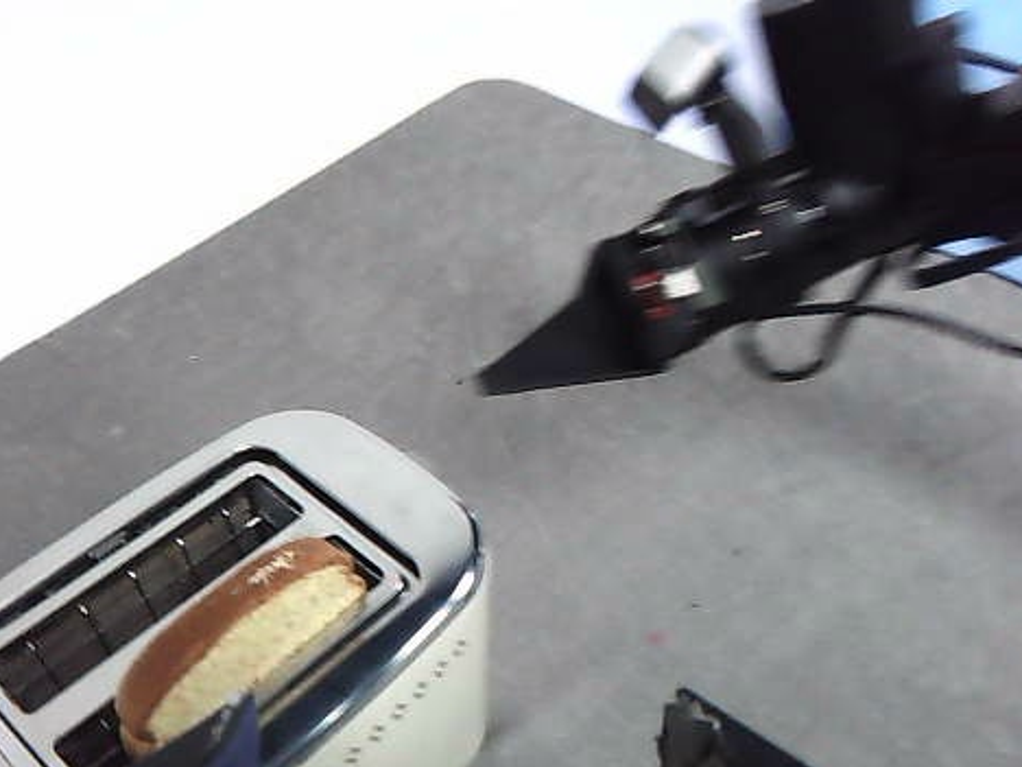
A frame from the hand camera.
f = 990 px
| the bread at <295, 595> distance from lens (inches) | 14.7 |
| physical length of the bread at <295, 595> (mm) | 102 |
